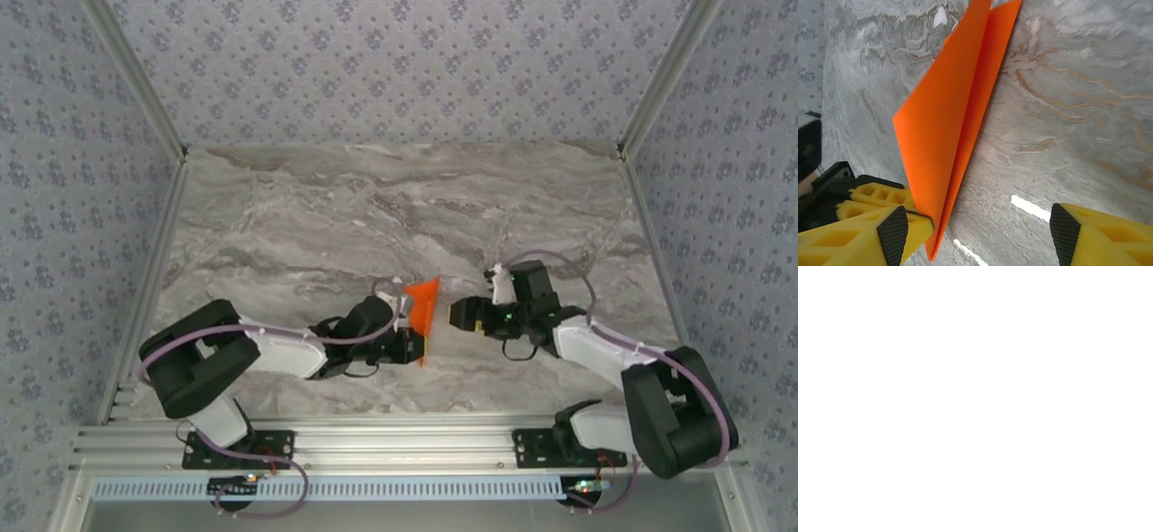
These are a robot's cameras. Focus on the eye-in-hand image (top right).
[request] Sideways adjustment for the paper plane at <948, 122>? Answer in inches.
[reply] left 0.7 in
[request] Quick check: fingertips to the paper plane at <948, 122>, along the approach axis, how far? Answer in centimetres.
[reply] around 5.3 cm
